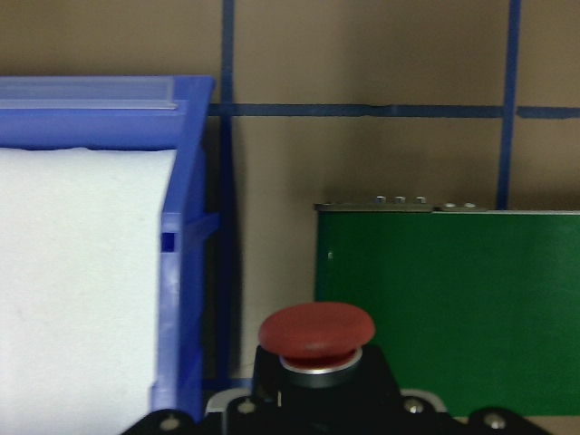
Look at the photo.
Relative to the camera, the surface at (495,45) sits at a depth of 0.367 metres.
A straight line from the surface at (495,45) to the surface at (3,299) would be 0.467 metres long.
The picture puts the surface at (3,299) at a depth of 0.346 metres.
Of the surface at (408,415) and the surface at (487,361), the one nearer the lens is the surface at (408,415).
